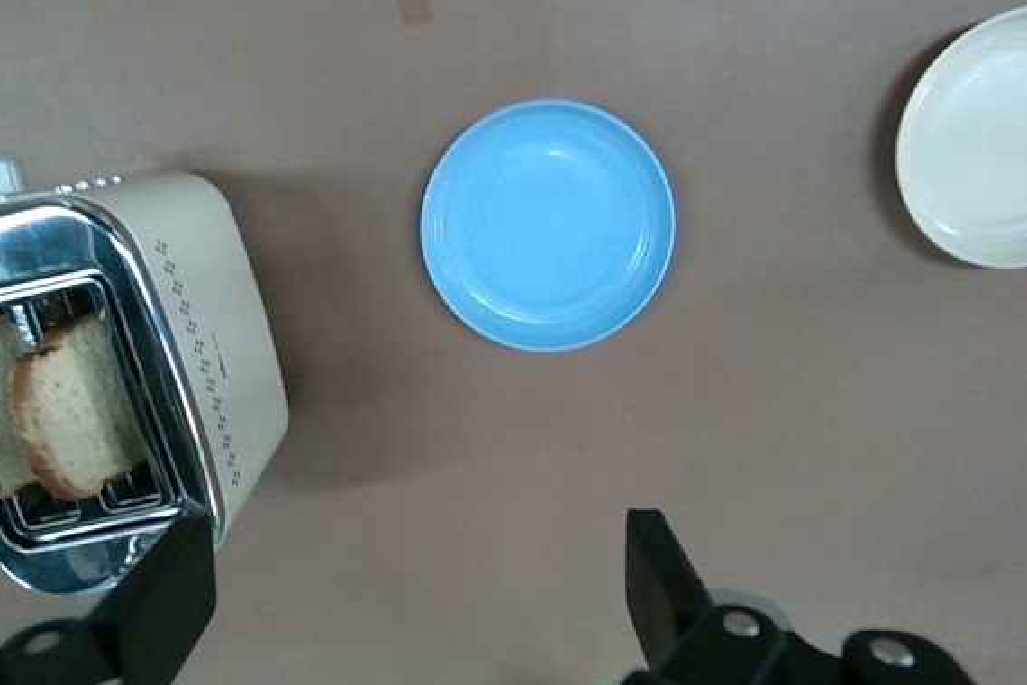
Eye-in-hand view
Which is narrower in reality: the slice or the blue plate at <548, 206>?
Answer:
slice
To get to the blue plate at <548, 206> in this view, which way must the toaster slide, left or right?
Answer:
right
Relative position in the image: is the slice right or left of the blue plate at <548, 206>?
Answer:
left
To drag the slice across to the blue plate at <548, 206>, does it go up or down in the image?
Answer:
up
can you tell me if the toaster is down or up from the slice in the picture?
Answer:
up
